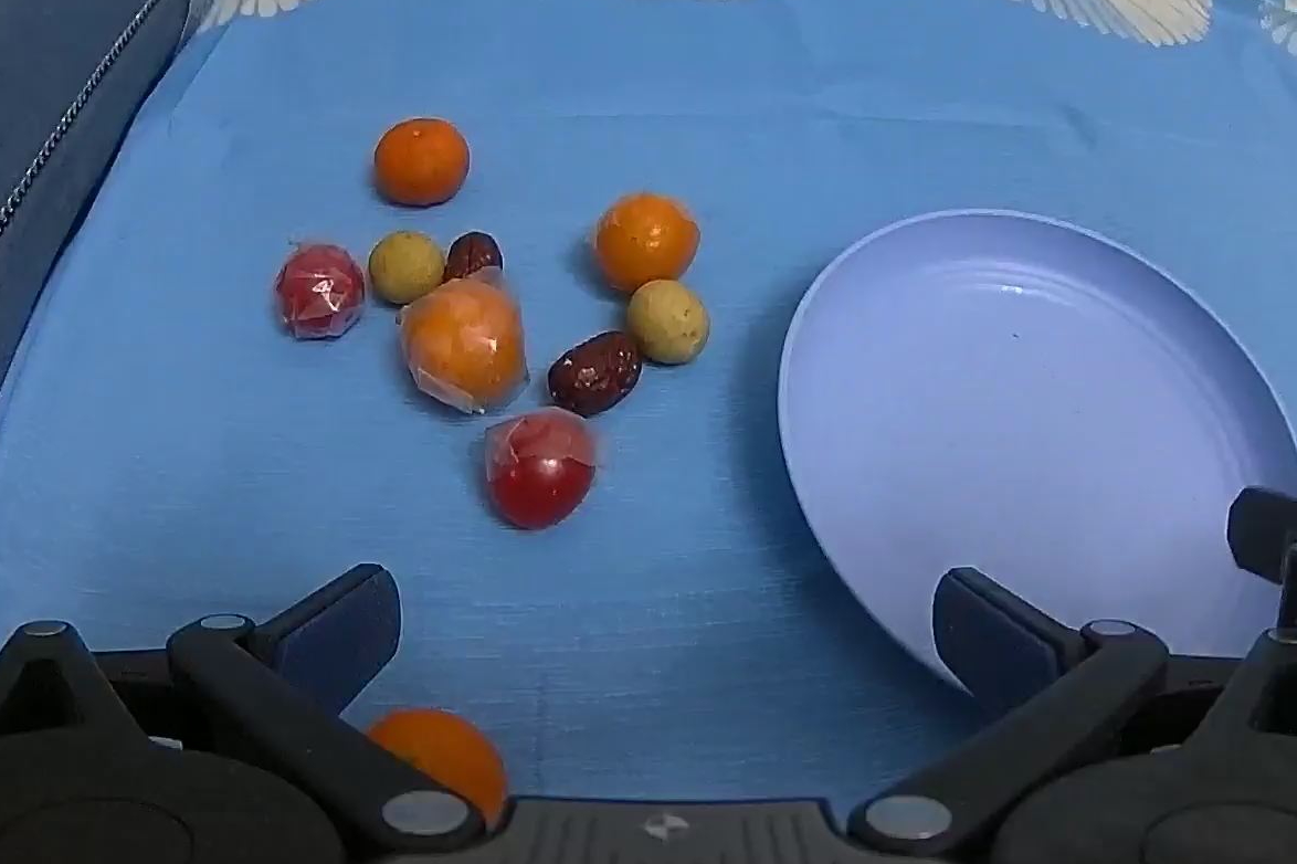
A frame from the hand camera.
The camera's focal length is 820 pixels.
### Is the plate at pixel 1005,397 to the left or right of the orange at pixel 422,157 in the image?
right

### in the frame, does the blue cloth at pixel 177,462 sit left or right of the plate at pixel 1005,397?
left

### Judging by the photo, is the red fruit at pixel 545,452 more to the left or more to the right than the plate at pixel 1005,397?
left

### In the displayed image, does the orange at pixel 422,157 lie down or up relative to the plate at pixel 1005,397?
up

